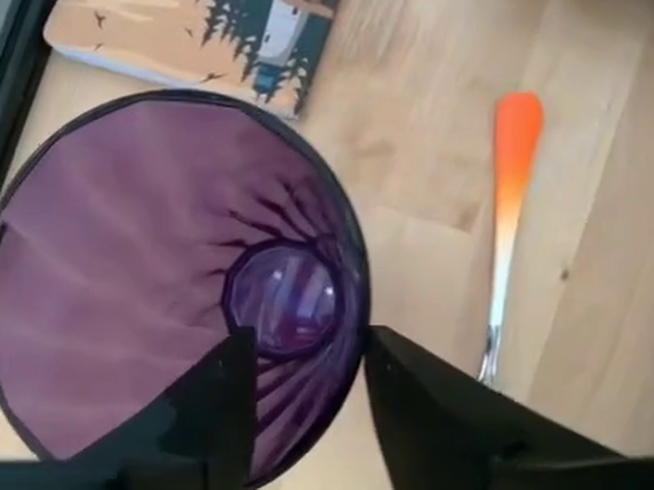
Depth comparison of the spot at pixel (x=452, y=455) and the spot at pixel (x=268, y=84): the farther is the spot at pixel (x=268, y=84).
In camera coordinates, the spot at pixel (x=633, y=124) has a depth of 25.5 cm.
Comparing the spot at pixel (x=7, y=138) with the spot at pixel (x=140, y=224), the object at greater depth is the spot at pixel (x=7, y=138).
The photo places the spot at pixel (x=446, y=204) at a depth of 26.1 cm.
